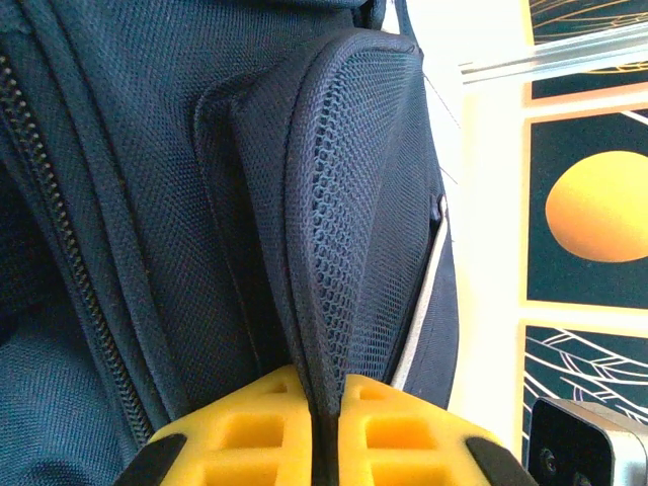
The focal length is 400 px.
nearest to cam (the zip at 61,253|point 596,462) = zip at 61,253
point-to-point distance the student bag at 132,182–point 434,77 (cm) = 57.2
